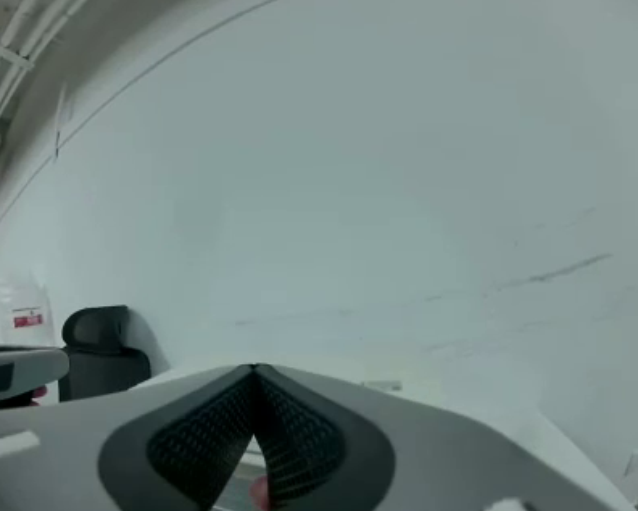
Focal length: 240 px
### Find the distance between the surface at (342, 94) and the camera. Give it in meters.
Approximately 0.577 meters.

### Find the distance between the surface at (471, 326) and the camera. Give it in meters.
Approximately 0.510 meters.

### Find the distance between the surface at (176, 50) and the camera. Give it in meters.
Approximately 0.692 meters.

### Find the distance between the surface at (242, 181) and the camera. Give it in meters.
Approximately 0.620 meters.

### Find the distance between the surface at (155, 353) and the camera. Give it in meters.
Approximately 0.657 meters.

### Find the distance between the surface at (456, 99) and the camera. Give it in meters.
Approximately 0.528 meters.

